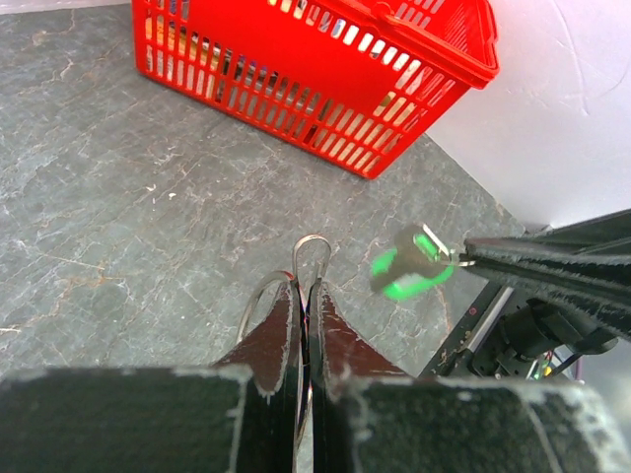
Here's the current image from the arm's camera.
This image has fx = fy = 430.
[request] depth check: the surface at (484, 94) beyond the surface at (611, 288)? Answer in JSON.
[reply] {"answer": true}
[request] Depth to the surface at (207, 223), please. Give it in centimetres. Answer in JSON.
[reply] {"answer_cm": 50.4}
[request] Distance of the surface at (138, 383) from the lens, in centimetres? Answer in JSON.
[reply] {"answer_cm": 3.3}
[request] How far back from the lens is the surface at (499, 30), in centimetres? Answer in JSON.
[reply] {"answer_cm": 70.1}
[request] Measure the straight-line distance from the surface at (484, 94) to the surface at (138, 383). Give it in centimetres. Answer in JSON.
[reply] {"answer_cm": 83.6}
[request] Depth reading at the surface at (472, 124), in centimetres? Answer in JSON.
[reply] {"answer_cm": 79.7}
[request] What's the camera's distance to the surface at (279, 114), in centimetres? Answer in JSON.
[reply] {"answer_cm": 58.8}
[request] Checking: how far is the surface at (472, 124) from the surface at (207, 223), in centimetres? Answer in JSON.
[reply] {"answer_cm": 54.9}
